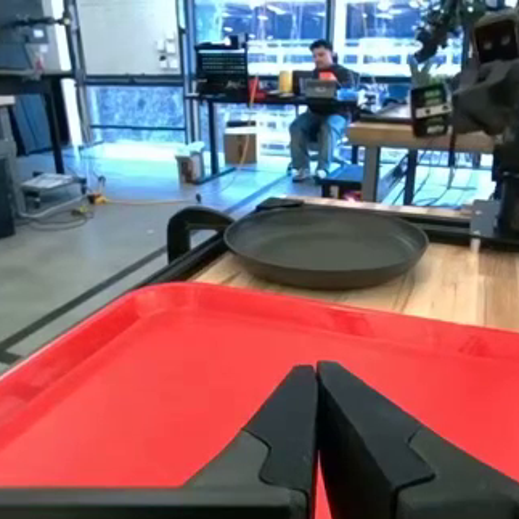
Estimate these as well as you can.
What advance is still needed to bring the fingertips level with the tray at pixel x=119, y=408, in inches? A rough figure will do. 9
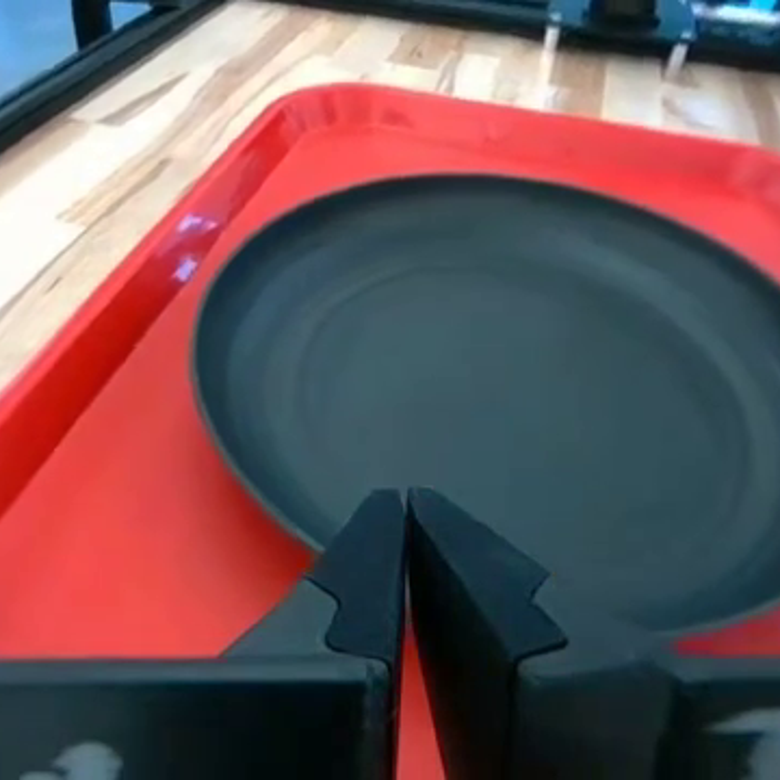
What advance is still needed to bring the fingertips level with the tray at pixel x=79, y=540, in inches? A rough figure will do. 4
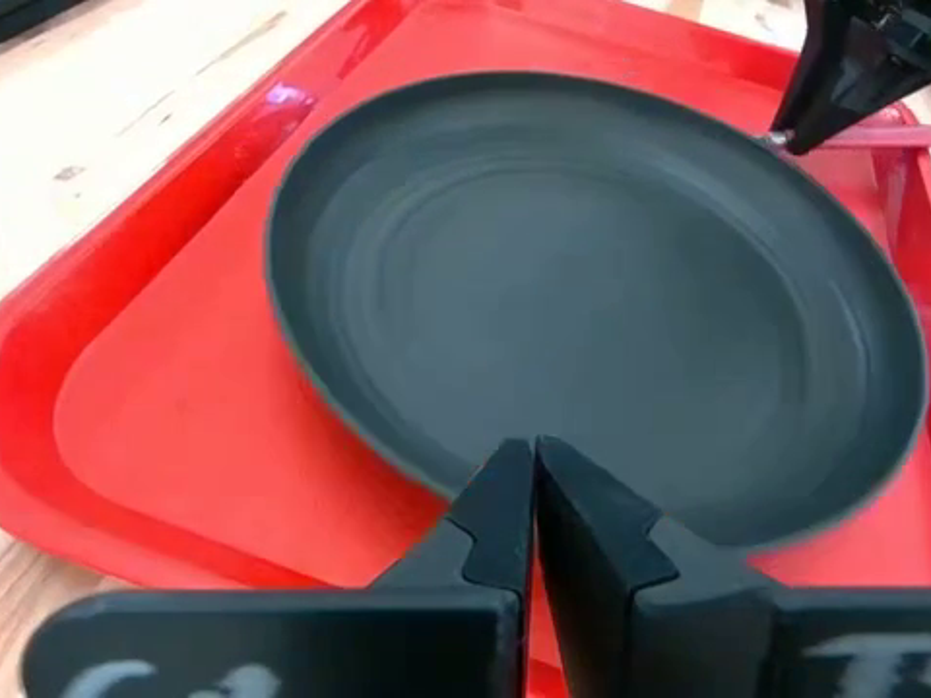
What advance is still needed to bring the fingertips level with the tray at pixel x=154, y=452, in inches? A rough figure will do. 3
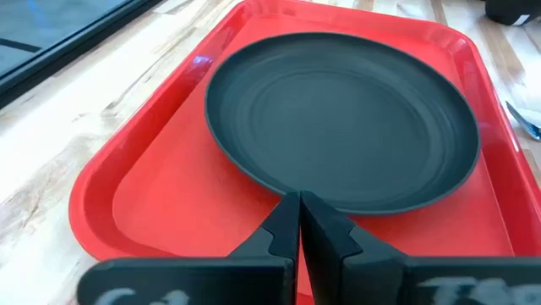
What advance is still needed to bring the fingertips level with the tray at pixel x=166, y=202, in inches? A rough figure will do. 4
